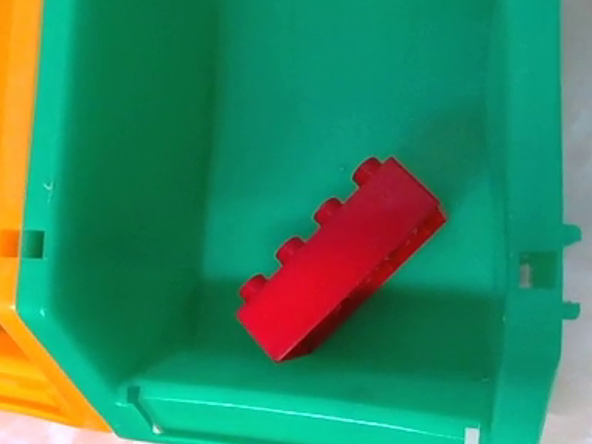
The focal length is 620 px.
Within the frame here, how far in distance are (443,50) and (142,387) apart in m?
0.139

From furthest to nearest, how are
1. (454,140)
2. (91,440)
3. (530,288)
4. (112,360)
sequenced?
1. (91,440)
2. (454,140)
3. (112,360)
4. (530,288)

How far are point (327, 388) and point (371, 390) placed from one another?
12mm

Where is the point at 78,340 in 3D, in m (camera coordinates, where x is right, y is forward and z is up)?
(-0.055, 0.154, -0.030)

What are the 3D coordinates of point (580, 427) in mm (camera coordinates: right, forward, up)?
(83, 175, -60)

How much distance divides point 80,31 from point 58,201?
0.141 ft

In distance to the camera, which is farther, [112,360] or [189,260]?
[189,260]

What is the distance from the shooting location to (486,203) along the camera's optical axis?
0.622 feet

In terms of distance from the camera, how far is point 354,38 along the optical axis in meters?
0.209

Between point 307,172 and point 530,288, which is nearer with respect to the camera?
point 530,288

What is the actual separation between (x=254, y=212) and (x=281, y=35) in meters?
0.063

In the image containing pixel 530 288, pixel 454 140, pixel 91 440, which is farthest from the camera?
pixel 91 440

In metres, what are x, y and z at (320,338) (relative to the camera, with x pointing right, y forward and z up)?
(0.008, 0.189, -0.036)

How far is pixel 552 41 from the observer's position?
116 millimetres

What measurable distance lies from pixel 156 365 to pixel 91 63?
90 millimetres

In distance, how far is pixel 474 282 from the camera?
0.188 m

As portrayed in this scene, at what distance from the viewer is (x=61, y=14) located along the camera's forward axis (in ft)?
0.500

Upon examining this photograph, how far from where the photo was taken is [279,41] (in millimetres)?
217

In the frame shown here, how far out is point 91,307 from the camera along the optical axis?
0.520ft

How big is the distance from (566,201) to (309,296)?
83 millimetres

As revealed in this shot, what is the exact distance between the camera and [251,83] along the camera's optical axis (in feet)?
0.717

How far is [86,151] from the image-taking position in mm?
157

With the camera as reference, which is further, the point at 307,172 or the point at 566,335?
the point at 307,172
